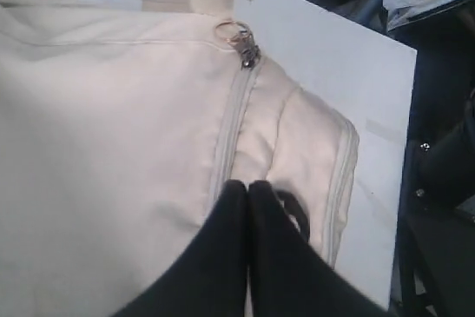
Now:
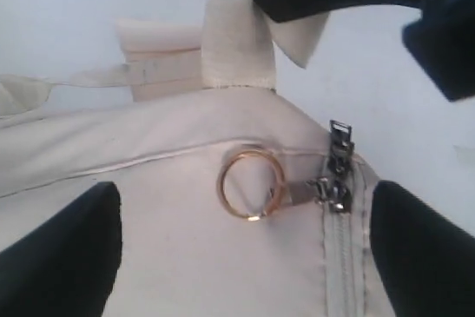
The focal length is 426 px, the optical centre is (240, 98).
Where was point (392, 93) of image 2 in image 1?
[338, 73]
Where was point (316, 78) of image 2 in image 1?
[284, 49]
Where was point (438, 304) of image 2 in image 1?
on the gripper
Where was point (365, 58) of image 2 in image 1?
[325, 46]
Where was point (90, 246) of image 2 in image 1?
on the gripper
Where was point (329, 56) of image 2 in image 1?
[299, 38]
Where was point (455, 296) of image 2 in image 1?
on the gripper
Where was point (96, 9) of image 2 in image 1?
out of view
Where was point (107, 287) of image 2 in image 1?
on the gripper
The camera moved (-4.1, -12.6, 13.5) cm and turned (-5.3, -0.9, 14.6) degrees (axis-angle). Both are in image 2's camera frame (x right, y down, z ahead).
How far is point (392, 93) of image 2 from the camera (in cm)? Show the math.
Same point in image 1: (338, 73)
Lens distortion: small
With the camera's turn undone = (338, 73) rotated by (5.3, 0.9, -14.6) degrees = (332, 8)
Disparity in y = 8 - 93 = -85 px
Pixels from centre = 8 - 98 = -90 px
Depth = (focal length × move down - pixels from centre × move ahead) / disparity = (426 × (-12.6) - (-90) × 13.5) / (-85) = (-5367.6 - (-1215)) / (-85) = -4152.6 / (-85) = 48.9 cm
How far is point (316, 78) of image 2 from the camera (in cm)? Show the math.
Same point in image 1: (284, 49)
Lens distortion: small
With the camera's turn undone = (284, 49) rotated by (5.3, 0.9, -14.6) degrees = (272, -2)
Disparity in y = -2 - 78 = -80 px
Pixels from centre = -2 - 98 = -100 px
Depth = (focal length × move down - pixels from centre × move ahead) / disparity = (426 × (-12.6) - (-100) × 13.5) / (-80) = (-5367.6 - (-1350)) / (-80) = -4017.6 / (-80) = 50.2 cm
